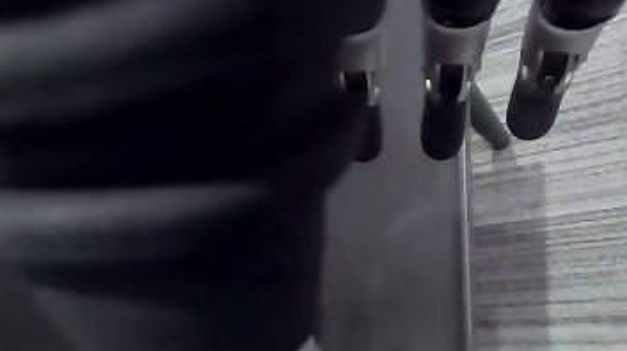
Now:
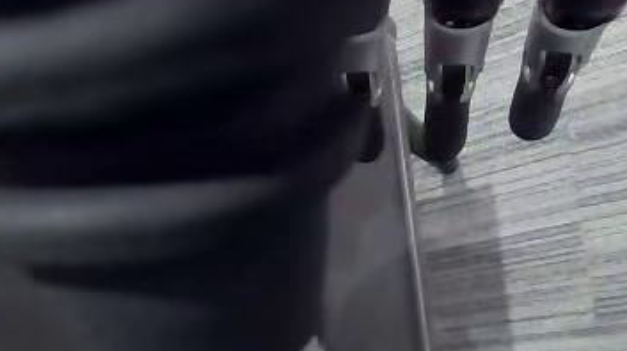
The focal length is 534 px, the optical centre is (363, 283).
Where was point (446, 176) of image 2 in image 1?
[496, 152]
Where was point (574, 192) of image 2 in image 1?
out of view
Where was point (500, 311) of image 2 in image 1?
[538, 291]
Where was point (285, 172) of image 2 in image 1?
on the gripper
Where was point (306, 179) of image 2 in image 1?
on the gripper
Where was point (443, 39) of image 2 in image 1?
on the gripper
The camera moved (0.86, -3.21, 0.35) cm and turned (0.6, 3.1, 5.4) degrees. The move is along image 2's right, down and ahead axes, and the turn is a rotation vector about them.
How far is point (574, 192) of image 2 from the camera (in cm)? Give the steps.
In image 1: out of view, so can't triangulate
Depth by eye ~ 56.6 cm
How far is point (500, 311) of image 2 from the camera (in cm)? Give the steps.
In image 1: (538, 291)
Lens distortion: small
With the camera's turn undone = (538, 291) rotated by (-0.6, -3.1, -5.4) degrees = (507, 282)
Parallax in y = 282 - 311 = -29 px
Pixels from centre = 282 - 283 = -1 px
Depth = (focal length * move down - pixels from centre * move ahead) / parallax = (534 * (-3.21) - (-1) * 0.35) / (-29) = (-1714.14 - (-0.35)) / (-29) = -1713.79 / (-29) = 59.1 cm
